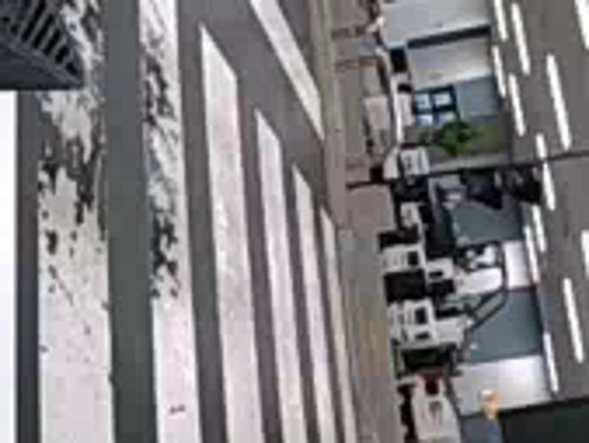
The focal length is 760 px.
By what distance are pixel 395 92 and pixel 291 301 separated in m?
4.349

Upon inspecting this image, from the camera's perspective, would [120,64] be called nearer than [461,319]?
Yes

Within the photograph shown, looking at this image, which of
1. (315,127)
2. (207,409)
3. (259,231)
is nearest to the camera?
(207,409)

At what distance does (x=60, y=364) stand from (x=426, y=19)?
748.0 centimetres

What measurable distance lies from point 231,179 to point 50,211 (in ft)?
6.229

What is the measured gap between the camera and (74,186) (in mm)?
2413

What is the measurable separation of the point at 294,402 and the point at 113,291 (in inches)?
87.28

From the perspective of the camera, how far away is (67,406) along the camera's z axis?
6.915ft

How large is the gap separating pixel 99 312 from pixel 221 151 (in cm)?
174.7

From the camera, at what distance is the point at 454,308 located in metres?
8.349

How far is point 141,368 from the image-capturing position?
259.9cm

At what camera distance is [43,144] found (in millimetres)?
2281

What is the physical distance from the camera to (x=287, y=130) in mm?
5633

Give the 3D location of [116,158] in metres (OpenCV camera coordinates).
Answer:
(-0.620, -0.214, 2.758)

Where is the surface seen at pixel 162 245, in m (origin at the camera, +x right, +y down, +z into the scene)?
(-0.509, 0.102, 2.997)

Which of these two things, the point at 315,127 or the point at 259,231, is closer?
the point at 259,231

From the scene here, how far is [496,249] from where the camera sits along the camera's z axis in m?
8.266

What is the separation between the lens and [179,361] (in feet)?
9.588

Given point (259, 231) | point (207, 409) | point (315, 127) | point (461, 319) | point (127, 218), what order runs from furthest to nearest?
point (461, 319) → point (315, 127) → point (259, 231) → point (207, 409) → point (127, 218)

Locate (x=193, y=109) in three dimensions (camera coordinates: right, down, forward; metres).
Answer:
(-0.467, -0.515, 3.672)

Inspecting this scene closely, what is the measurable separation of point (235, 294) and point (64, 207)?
1546 millimetres

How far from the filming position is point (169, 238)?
306.6 centimetres
